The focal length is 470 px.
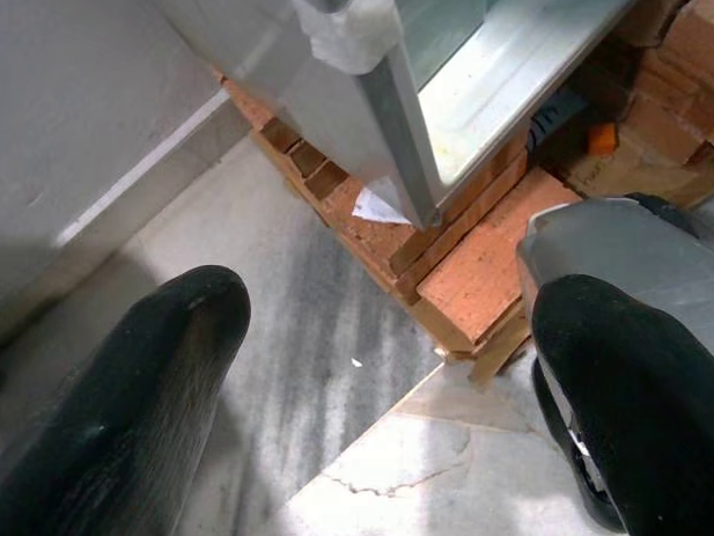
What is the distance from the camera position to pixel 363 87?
22.6 cm

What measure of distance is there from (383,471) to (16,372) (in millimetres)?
688

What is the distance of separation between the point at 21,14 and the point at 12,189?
241 mm

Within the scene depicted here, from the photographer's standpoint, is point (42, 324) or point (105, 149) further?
point (42, 324)

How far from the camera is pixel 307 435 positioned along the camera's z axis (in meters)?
0.65

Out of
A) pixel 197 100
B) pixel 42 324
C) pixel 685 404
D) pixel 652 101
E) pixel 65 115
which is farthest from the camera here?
pixel 42 324

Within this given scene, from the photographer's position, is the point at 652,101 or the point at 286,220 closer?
the point at 652,101

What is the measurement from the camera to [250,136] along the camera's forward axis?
815 mm

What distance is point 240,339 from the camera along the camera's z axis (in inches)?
3.98

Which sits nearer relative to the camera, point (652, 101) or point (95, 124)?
point (652, 101)

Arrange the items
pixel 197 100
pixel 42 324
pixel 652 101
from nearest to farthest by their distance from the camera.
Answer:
pixel 652 101 < pixel 197 100 < pixel 42 324

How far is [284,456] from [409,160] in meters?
0.49

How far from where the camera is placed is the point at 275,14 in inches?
8.86

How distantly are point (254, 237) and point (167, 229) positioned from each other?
0.17 metres

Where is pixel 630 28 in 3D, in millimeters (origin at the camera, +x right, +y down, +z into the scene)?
(283, -248, 483)

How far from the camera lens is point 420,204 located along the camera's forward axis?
1.194 ft

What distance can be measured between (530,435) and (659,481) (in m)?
0.55

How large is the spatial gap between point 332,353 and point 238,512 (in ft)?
0.81

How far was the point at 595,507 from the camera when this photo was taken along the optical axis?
49.9 cm

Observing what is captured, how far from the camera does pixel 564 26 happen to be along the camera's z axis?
1.306 feet

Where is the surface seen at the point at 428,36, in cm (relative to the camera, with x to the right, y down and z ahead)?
(5.9, -18.9, 38.3)

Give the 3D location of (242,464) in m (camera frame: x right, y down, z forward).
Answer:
(-0.161, 0.276, 0.665)

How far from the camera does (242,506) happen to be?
0.65 metres
